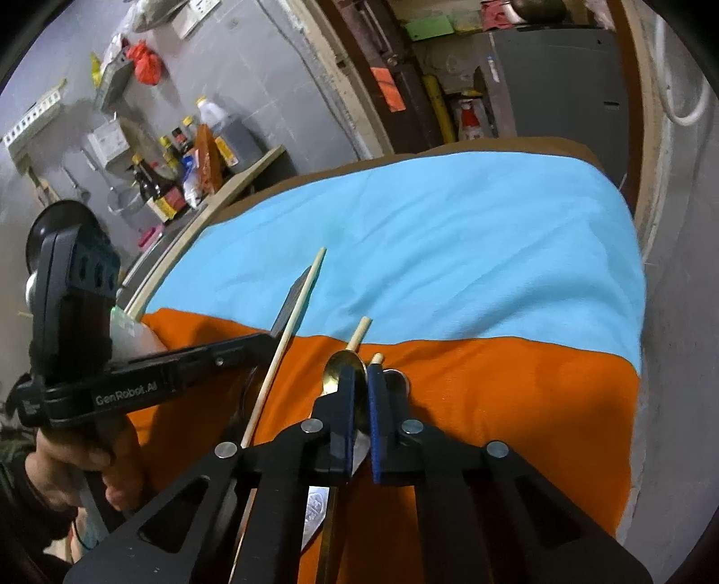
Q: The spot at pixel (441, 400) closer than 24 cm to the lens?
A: yes
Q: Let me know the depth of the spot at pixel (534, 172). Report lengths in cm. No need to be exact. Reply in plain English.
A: The distance from the camera to the spot at pixel (534, 172) comes out to 14 cm.
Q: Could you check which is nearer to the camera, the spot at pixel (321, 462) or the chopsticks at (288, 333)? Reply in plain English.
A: Of the spot at pixel (321, 462) and the chopsticks at (288, 333), the lower depth value goes to the spot at pixel (321, 462).
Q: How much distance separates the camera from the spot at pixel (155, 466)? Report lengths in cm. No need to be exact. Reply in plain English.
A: In camera coordinates, the spot at pixel (155, 466) has a depth of 14 cm.
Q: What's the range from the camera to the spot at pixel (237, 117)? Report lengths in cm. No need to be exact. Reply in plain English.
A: The spot at pixel (237, 117) has a depth from the camera of 54 cm.
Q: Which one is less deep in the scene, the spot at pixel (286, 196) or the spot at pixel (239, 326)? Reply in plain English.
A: Depth-wise, of the spot at pixel (286, 196) and the spot at pixel (239, 326), the nearer is the spot at pixel (239, 326).
